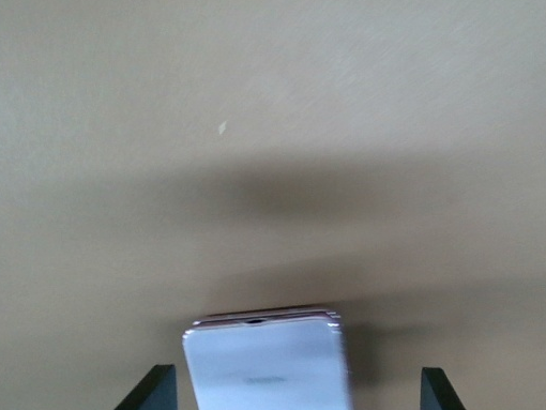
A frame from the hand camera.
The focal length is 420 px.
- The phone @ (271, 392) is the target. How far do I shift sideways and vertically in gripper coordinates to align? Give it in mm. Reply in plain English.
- You'd move 15 millimetres to the left and 22 millimetres down.
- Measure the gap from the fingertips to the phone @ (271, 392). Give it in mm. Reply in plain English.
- Roughly 41 millimetres.
